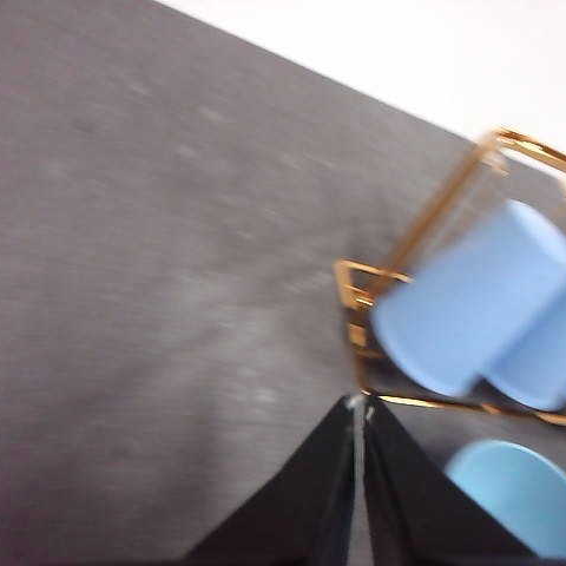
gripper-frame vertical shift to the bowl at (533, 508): Down 17.0 centimeters.
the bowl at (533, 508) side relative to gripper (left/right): Right.
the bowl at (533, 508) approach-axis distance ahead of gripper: 15.2 centimeters.
